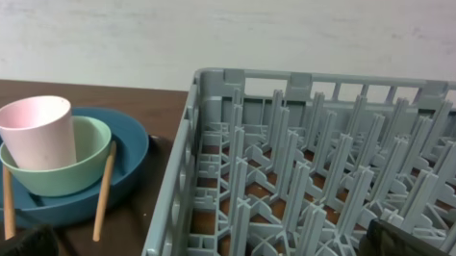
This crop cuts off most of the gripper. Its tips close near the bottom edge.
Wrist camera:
(1) How far in the gripper's pointing direction does the dark blue plate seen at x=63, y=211 lie beyond the fingertips?
[a] 154 millimeters
[b] 102 millimeters
[c] 350 millimeters
[d] 232 millimeters
Solution: a
(2) gripper to the pink cup: go left or go right?
[a] left
[b] right
Solution: a
(3) How far do I shift left or right to line up with the dark blue plate?
[a] right: 128 millimeters
[b] left: 128 millimeters
Solution: b
(4) How much distance separates the camera from the pink cup?
[a] 1473 millimeters
[b] 139 millimeters
[c] 306 millimeters
[d] 671 millimeters
Solution: c
